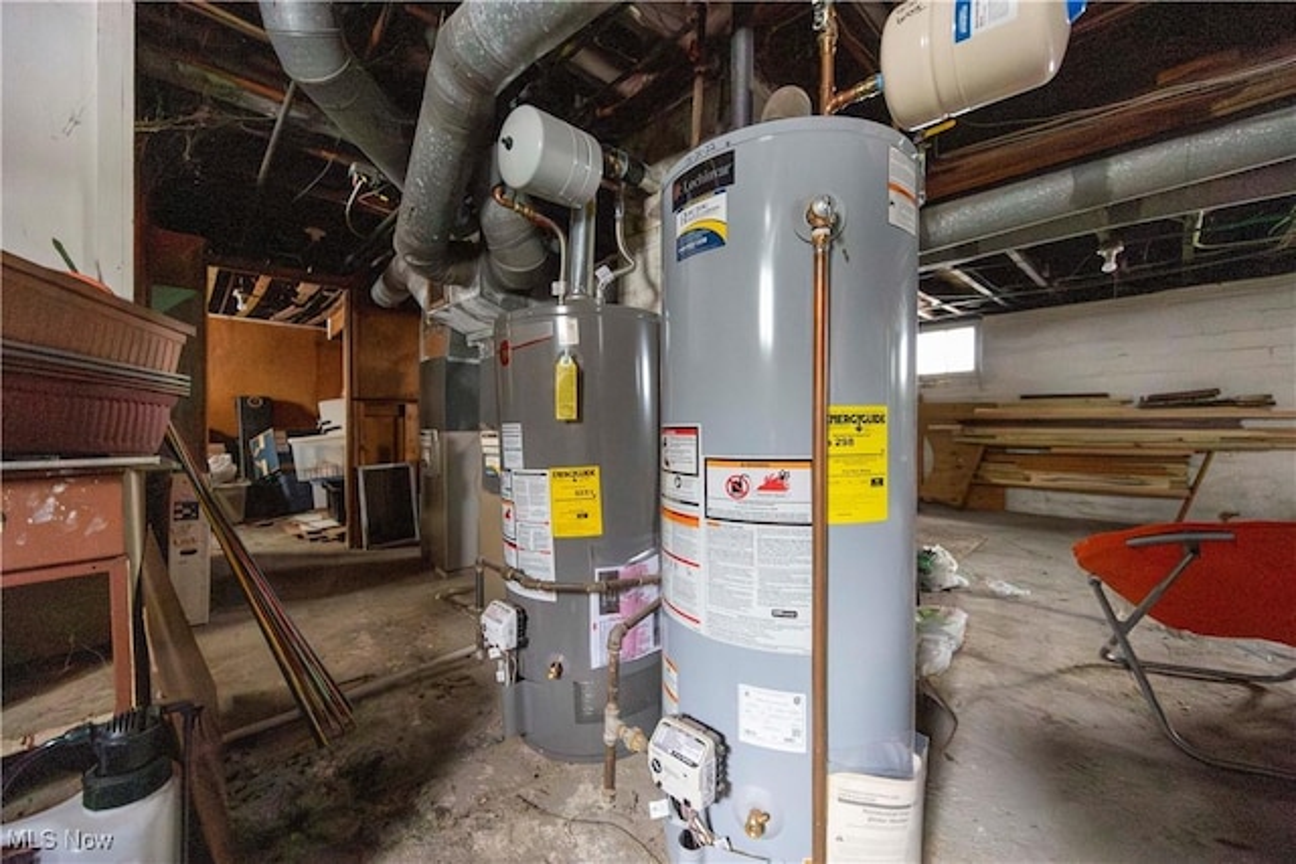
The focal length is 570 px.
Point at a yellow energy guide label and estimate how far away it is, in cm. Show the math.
Location: (857, 464)
Edges: (857, 405), (857, 523)
Apparent span = 523 − 405 = 118 px
Actual span ≈ 18.7 cm
Depth = focal length × actual span / apparent span = 570 × 18.7 / 118 = 90.3 cm
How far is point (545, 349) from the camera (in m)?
1.33
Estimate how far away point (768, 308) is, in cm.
91.2
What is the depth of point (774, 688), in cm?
92.2
